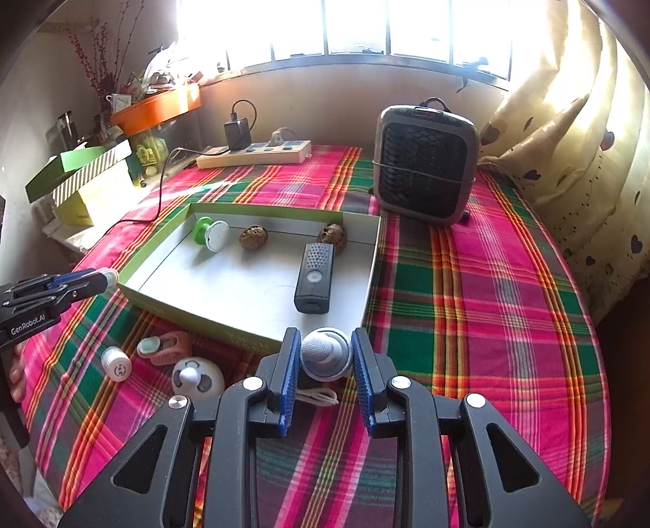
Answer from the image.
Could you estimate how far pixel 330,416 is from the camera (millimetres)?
145mm

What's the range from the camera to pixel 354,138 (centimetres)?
52.5cm

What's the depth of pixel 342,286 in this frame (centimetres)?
22.1cm

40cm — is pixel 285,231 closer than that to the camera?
yes

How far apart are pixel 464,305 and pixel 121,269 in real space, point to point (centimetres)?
41.2cm

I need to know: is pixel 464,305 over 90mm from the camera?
yes

